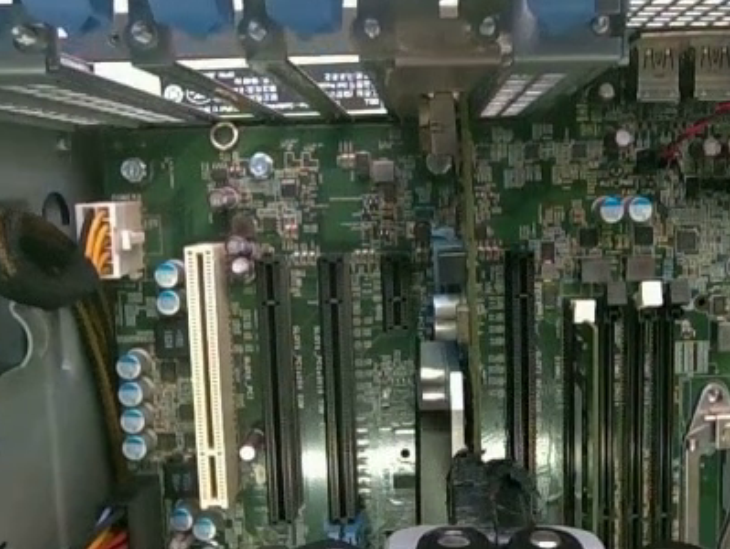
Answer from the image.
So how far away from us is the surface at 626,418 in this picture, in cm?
Around 24 centimetres.

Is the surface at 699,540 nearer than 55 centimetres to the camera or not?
Yes.

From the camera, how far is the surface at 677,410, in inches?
Around 9 inches.

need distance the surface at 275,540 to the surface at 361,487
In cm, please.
Around 4 centimetres.

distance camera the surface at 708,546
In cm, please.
Around 24 centimetres.

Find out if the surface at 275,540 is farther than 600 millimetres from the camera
No.

